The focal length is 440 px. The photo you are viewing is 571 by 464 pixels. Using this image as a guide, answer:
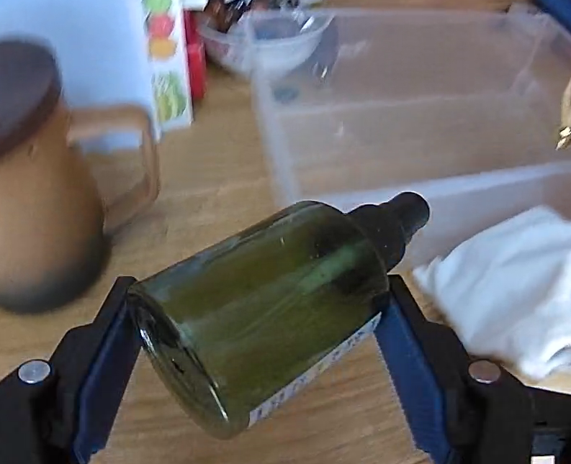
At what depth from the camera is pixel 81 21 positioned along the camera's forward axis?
0.683 ft

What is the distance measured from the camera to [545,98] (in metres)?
0.32

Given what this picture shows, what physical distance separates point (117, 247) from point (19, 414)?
17.8cm

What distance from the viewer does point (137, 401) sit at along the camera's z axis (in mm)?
186

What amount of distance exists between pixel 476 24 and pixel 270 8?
0.16 meters

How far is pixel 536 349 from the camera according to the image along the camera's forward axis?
5.53 inches

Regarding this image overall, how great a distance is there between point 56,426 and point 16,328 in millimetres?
163

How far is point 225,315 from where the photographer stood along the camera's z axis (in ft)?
0.29

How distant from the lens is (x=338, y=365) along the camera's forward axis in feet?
0.67

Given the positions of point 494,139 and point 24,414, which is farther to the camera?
point 494,139

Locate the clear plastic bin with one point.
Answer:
(449, 111)

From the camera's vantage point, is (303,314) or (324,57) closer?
(303,314)

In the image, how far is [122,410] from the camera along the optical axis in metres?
0.18

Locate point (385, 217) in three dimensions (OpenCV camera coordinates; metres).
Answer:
(0.029, -0.004, 0.125)

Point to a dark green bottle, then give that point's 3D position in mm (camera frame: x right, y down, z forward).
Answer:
(269, 312), at (-3, 17, 90)

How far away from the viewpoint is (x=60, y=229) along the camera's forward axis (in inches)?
6.83

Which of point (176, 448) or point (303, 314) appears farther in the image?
point (176, 448)

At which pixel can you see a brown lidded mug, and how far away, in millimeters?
[3,175], 134 millimeters

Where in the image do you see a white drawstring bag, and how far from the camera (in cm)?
(536, 290), 15.8 cm

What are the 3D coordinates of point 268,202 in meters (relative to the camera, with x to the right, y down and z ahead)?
(-0.010, -0.017, 0.262)

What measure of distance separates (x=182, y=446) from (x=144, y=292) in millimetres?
117
